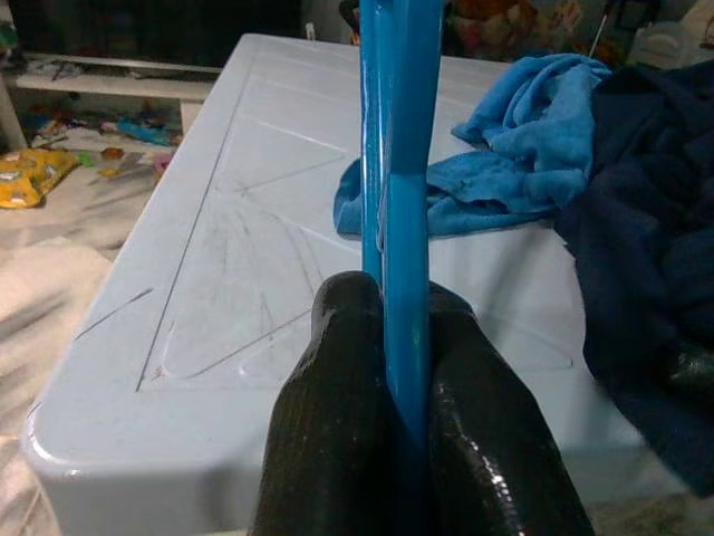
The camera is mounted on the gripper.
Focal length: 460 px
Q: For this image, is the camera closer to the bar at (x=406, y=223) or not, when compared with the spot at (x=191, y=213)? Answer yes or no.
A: Yes.
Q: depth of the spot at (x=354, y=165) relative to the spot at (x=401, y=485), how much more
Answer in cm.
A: 22.4 cm.
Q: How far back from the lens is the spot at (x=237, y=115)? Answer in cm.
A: 40.6 cm.
